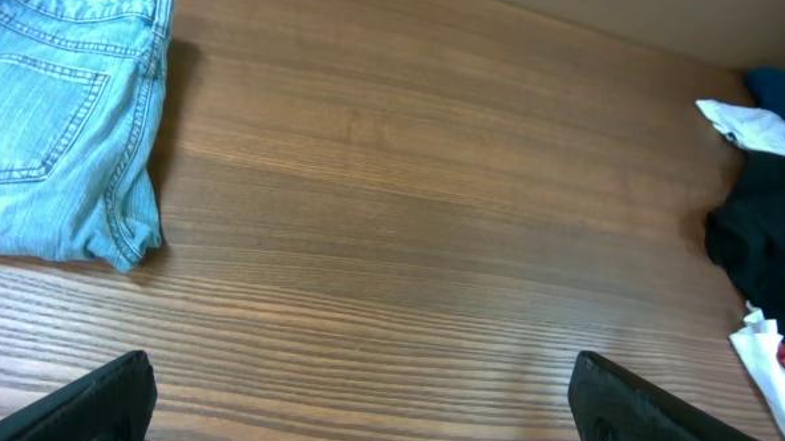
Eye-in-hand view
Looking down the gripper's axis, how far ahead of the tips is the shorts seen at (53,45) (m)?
0.336 meters ahead.
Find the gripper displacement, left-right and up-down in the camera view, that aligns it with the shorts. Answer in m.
Go 0.277 meters left and 0.045 meters up.
